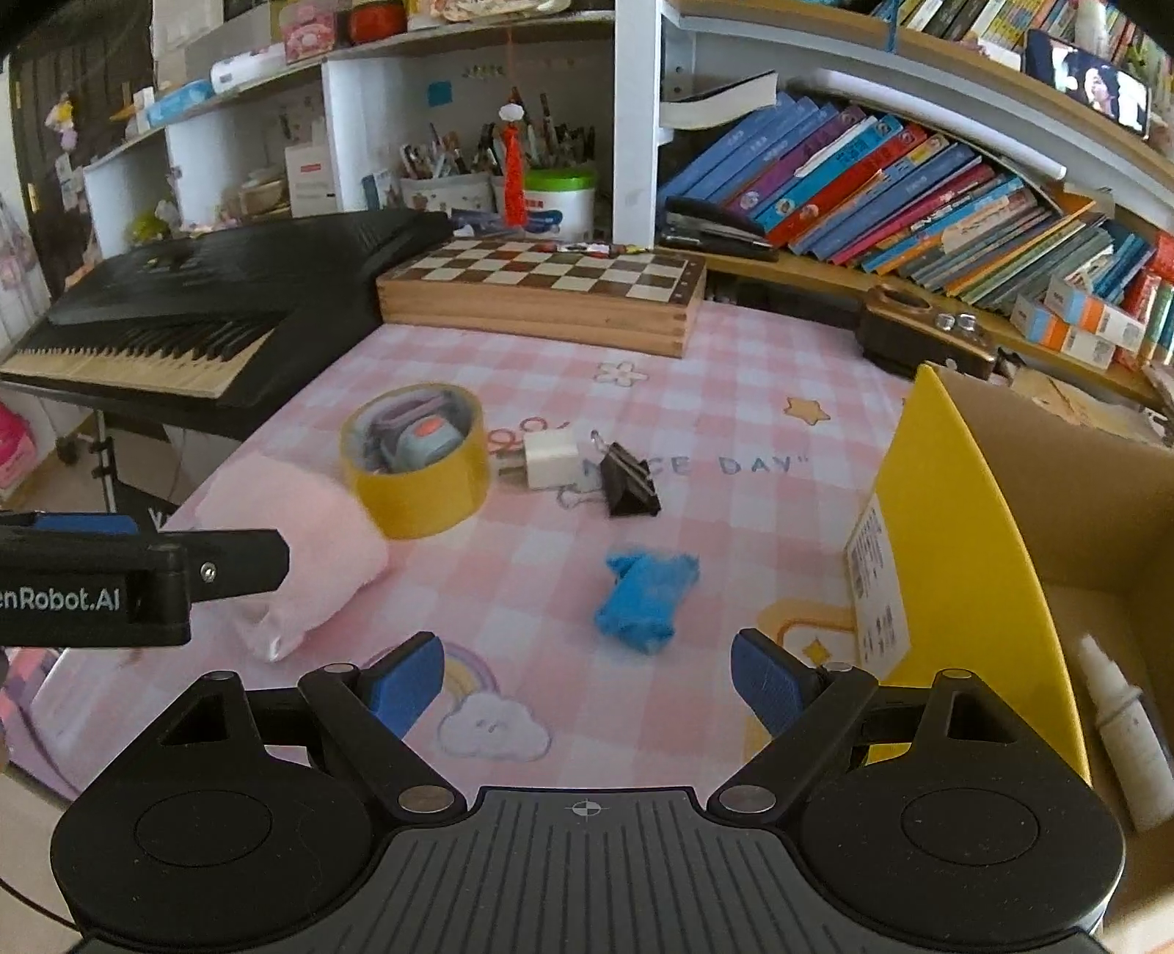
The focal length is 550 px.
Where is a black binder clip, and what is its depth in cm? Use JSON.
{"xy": [628, 481], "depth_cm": 28.7}
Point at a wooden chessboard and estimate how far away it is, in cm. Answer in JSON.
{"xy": [543, 282], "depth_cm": 42.2}
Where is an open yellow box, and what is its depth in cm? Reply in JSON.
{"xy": [962, 529], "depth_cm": 15.0}
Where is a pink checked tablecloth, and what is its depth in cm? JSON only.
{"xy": [734, 410], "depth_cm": 36.9}
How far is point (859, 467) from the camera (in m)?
0.327
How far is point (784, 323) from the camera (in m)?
0.487
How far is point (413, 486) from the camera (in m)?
0.257
